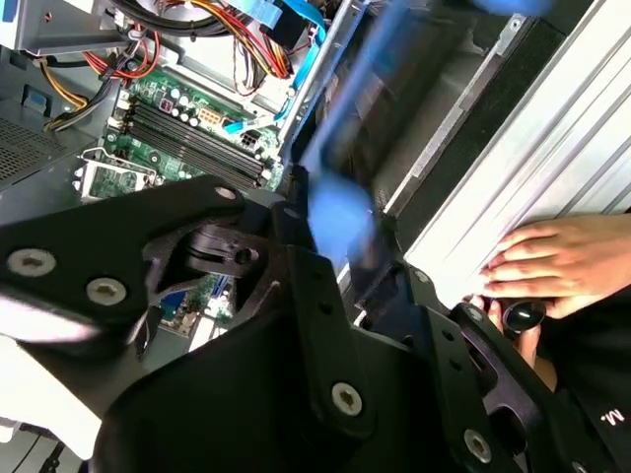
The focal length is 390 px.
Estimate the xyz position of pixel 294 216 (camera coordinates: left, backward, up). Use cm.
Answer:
(0.6, -11.4, 0.5)

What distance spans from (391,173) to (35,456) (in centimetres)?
206.0

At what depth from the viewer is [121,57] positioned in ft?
1.08

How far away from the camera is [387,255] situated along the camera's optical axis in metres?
0.13

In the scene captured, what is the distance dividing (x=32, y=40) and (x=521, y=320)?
48.8cm

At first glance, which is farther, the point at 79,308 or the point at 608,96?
the point at 608,96

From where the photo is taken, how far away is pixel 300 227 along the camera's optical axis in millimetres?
110

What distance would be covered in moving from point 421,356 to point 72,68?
0.41 m

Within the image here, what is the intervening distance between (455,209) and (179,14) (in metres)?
0.32

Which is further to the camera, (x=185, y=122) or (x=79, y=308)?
(x=185, y=122)

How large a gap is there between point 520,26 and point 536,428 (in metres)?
0.19

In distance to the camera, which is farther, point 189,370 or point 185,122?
point 185,122

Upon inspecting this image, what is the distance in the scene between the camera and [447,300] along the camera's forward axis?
482 millimetres

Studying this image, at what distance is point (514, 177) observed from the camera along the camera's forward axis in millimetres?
405

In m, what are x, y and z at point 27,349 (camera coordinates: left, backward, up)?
(0.045, -0.061, -0.018)

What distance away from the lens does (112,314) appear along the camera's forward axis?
62mm

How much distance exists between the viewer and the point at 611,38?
34.2 centimetres

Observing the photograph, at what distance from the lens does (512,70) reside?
0.645 feet

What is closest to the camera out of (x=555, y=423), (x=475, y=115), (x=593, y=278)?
(x=555, y=423)

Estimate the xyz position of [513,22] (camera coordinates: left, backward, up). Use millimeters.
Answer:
(-99, -192, 106)

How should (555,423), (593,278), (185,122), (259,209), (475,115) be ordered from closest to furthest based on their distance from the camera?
(555,423) → (259,209) → (475,115) → (185,122) → (593,278)

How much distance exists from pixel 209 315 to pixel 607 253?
44.3cm

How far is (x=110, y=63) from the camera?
0.31 meters
